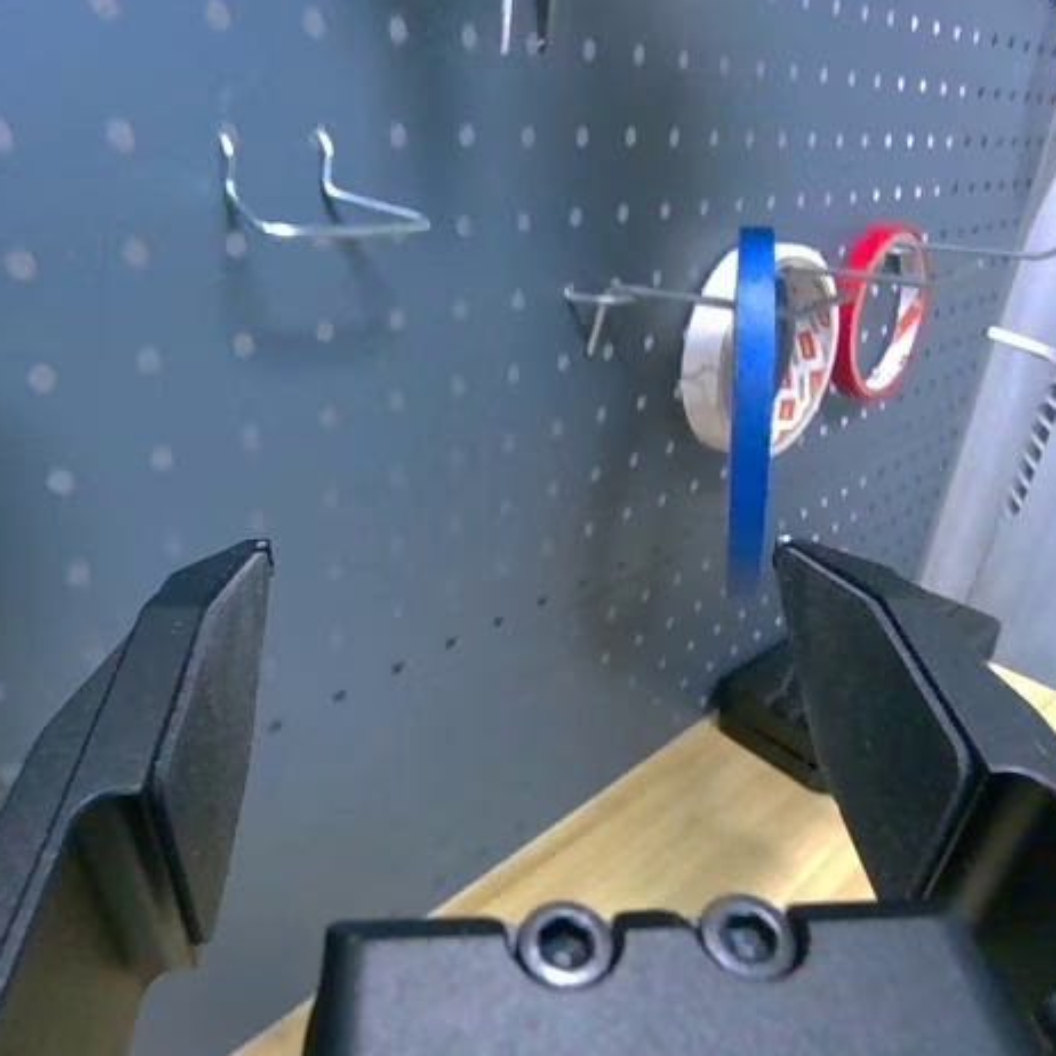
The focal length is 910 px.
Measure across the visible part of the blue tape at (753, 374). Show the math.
True size ≈ 12.3 cm
Endpoints: (746, 591), (758, 230)
Size in pixels = sqrt((758 - 746)^2 + (591 - 230)^2) = 361 px
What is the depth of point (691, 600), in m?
0.455
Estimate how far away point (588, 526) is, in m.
0.367
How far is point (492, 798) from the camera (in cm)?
38.9
